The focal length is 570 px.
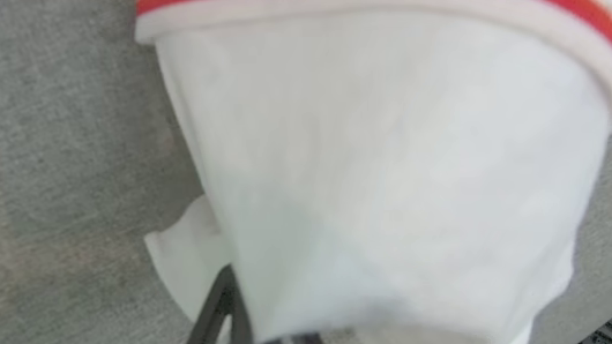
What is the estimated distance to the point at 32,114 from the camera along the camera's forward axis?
0.12 meters

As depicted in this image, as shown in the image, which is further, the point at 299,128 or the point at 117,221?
the point at 117,221

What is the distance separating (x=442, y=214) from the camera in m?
0.08

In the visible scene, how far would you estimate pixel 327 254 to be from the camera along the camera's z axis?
0.08 m

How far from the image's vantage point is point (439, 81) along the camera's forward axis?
3.20 inches

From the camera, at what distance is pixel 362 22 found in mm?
86

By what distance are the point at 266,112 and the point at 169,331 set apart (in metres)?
0.07

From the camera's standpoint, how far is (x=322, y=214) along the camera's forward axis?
8.3 centimetres

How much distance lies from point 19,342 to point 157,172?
5.0 centimetres

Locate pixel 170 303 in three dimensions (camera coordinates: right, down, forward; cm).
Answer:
(-3.3, 3.2, 13.5)

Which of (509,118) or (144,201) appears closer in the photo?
(509,118)

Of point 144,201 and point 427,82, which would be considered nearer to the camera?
point 427,82

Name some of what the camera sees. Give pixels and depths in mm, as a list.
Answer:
- white sleeve (387, 188): 81 mm

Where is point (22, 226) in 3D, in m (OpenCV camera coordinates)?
(-0.061, 0.011, 0.116)

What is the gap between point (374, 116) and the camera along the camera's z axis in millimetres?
83

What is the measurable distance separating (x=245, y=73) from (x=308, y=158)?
18 mm

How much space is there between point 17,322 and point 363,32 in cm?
9.5

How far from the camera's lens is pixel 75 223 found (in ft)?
0.40
